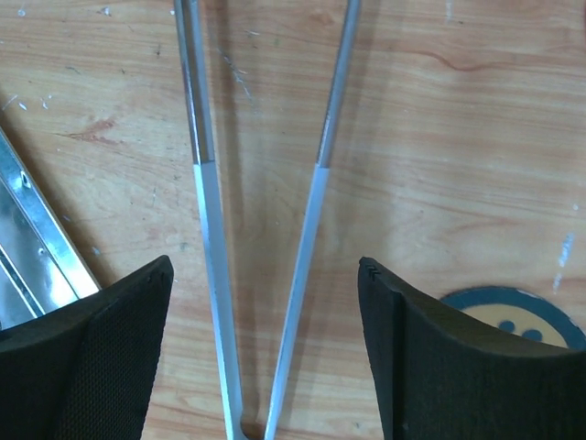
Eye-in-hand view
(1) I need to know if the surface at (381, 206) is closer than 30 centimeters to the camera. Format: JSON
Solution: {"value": true}
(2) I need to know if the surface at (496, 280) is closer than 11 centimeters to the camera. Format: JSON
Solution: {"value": false}
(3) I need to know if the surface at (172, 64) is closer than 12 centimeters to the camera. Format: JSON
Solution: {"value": false}
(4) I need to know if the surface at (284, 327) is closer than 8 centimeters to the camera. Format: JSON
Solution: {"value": false}
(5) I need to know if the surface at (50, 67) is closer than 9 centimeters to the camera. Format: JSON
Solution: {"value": false}
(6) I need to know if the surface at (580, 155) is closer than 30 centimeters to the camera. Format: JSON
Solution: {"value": true}
